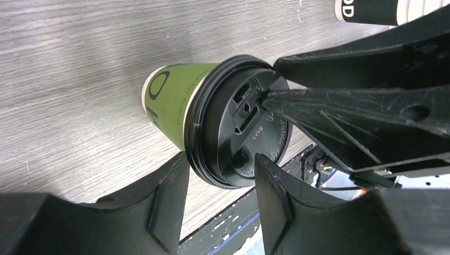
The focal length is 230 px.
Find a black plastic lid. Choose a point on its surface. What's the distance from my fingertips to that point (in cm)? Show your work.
Where the fingertips would meet: at (221, 156), depth ~ 14.9 cm
Black plastic lid: at (233, 130), depth ~ 13.5 cm
Ahead = object depth - fingertip depth = 13.5 - 14.9 = -1.4 cm
Right of the fingertips ~ 0.8 cm
Down from the fingertips ~ -1.7 cm
Distance = sqrt(ahead**2 + right**2 + down**2) = sqrt((-1.4)**2 + 0.8**2 + (-1.7)**2) = 2.3 cm
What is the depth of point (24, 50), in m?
0.154
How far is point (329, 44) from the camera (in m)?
0.404
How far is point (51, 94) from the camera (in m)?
0.171
